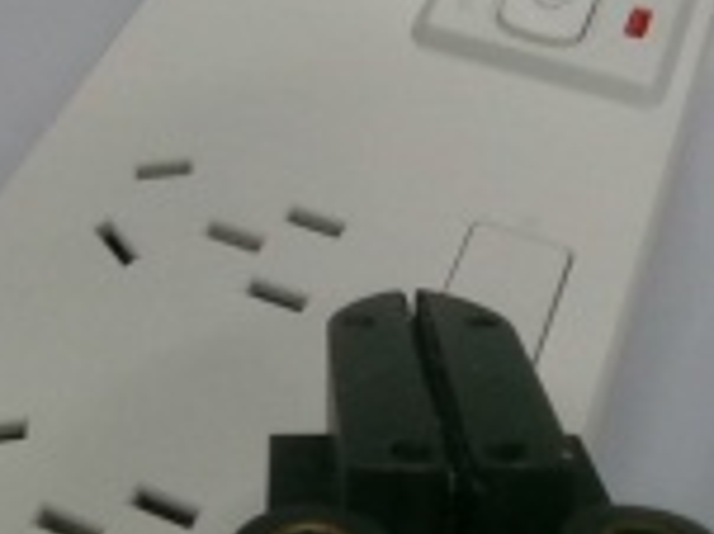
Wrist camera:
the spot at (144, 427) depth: 0.121 metres.
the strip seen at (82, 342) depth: 0.128 metres.
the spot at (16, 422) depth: 0.122 metres.
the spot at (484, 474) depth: 0.076 metres.
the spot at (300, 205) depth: 0.141 metres.
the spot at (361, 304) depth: 0.112 metres.
